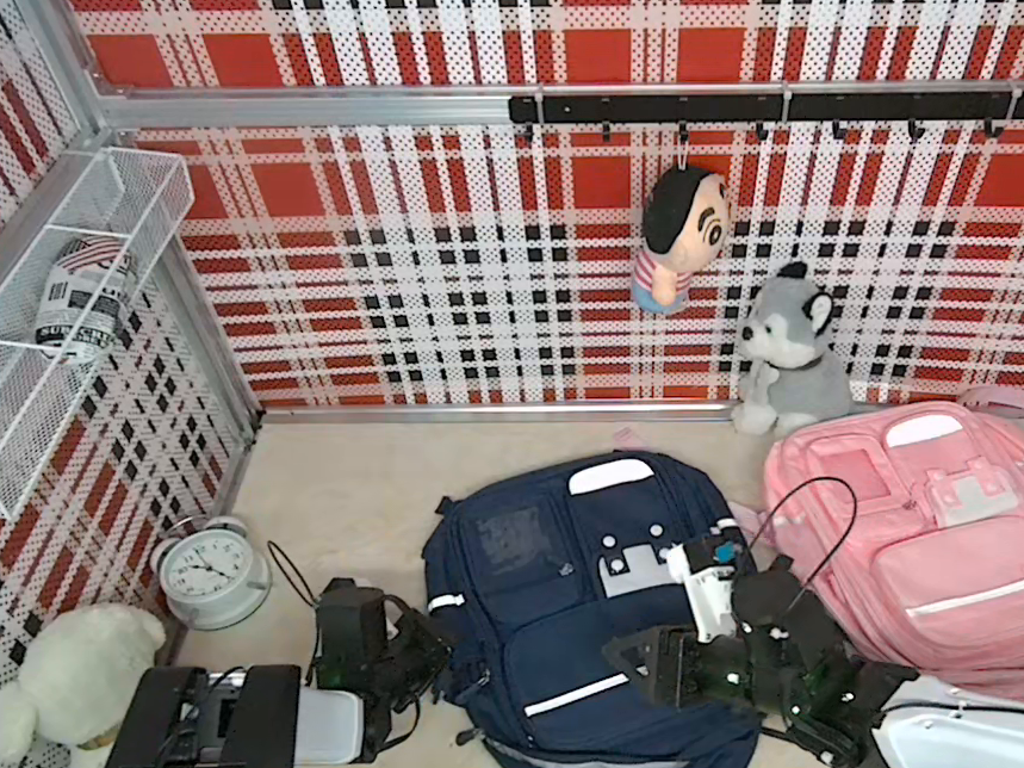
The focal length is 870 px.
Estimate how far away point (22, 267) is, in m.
0.765
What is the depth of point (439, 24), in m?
0.867
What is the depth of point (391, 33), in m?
0.877
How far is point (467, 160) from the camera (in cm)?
98.7
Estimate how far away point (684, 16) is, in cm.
86.7
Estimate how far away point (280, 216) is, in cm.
104.4
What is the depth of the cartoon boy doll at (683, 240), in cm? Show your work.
Actual span ≈ 15.4 cm
Edges: (674, 311), (692, 168)
Apparent span = sqrt((692 - 674)^2 + (311 - 168)^2) = 144 px
Depth = focal length * actual span / apparent span = 870 * 15.4 / 144 = 93.0 cm
